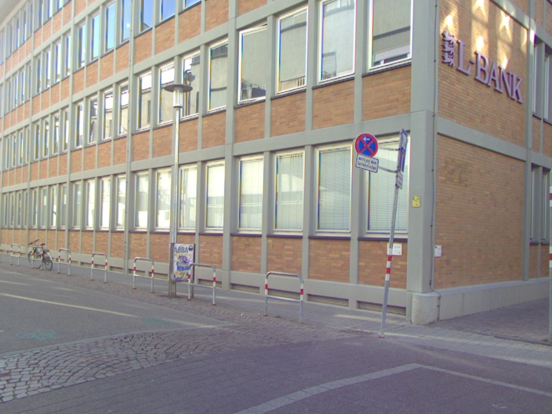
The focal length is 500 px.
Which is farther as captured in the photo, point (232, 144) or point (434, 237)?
point (232, 144)

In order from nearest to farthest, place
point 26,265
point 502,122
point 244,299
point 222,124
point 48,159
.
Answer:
point 244,299, point 502,122, point 222,124, point 26,265, point 48,159

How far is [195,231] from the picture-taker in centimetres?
1390

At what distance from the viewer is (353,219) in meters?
10.6

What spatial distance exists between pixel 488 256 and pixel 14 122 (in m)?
24.0

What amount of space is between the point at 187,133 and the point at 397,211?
797 cm

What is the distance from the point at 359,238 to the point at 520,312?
3550mm

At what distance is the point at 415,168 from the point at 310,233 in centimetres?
264

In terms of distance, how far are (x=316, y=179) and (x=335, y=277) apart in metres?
2.12

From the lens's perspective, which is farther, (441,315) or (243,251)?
(243,251)

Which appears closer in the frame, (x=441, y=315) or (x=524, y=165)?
(x=441, y=315)

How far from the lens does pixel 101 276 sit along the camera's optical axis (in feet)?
49.4

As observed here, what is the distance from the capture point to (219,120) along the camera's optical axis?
13.5 m

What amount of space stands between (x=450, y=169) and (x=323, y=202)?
8.34ft

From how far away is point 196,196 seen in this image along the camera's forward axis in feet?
45.7

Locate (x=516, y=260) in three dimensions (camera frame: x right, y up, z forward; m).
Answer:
(5.68, -1.25, 13.06)

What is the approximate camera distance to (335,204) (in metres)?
11.1

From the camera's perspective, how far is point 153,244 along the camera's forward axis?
15423 mm

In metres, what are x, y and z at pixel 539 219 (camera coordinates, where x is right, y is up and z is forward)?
(6.89, -0.33, 14.58)

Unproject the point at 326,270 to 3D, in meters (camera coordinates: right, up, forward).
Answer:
(1.05, -1.33, 11.02)

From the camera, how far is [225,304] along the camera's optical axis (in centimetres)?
1048

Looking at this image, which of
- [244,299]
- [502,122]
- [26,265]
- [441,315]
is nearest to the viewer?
[441,315]

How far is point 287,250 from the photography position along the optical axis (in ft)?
38.5
